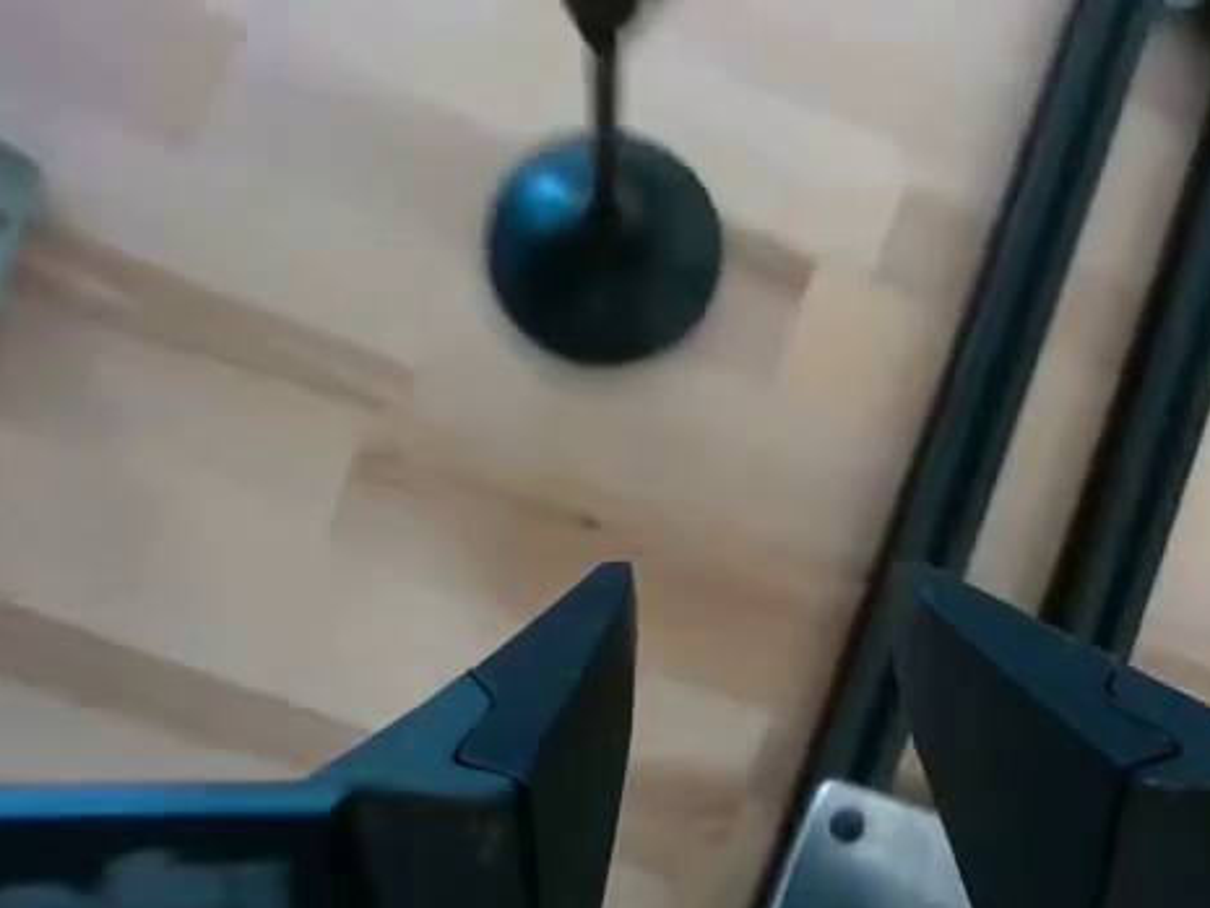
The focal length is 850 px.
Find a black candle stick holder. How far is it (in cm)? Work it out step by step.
Position in the image: (605, 230)
Opposite edges: (486, 227), (672, 153)
Size in the image = √((672 − 486)² + (227 − 153)²) = 200 px
Actual size ≈ 5.8 cm
Distance from the camera = focal length × actual size ÷ size in the image = 850 × 5.8 ÷ 200 = 24.6 cm
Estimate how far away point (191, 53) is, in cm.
24.2
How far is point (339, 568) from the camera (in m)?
0.24
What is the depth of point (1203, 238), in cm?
24.8
